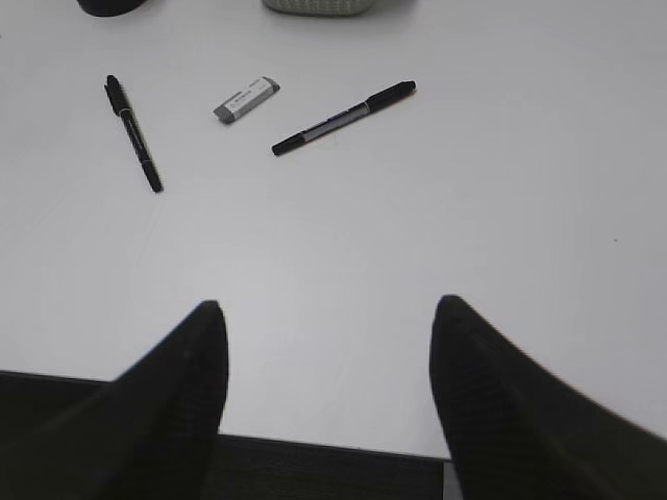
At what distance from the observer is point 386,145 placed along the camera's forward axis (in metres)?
0.42

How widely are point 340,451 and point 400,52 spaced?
346 mm

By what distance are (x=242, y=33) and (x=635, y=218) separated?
38.0 centimetres

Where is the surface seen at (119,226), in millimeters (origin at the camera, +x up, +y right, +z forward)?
(3, -166, 395)

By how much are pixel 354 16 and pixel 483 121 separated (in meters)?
0.18

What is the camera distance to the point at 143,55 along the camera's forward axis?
1.613ft

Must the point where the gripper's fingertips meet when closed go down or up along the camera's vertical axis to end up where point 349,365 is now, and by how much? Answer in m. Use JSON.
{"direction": "down", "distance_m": 0.062}

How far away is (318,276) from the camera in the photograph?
0.36 metres

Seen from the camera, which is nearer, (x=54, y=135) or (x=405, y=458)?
(x=405, y=458)

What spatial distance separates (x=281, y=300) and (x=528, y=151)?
0.23 m

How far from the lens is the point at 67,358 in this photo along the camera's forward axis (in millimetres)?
346

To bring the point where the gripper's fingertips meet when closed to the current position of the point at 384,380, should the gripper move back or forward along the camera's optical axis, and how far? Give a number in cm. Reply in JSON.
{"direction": "forward", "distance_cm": 20.6}

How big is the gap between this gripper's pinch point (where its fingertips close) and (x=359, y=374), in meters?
0.22

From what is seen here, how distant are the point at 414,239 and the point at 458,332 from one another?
0.28m

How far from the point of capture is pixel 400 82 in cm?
44.7

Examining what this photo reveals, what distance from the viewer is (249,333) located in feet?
1.14

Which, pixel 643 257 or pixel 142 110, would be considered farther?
pixel 142 110

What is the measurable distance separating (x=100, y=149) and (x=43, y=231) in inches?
3.29

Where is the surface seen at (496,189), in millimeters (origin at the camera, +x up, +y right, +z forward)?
(32, 124, 394)

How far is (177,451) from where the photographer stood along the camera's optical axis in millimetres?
87

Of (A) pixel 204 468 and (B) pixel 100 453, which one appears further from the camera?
(A) pixel 204 468

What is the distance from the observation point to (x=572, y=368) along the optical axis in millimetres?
325

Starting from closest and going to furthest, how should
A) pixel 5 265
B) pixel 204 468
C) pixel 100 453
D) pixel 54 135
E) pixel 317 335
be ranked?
1. pixel 100 453
2. pixel 204 468
3. pixel 317 335
4. pixel 5 265
5. pixel 54 135

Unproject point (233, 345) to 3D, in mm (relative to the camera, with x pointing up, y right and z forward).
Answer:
(-77, -68, 343)

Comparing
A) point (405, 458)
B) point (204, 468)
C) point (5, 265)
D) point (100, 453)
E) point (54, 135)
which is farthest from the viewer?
point (54, 135)

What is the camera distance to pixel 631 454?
63 millimetres

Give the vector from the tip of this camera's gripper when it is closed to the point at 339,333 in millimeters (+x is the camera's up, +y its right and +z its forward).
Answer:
(-44, 4, 222)
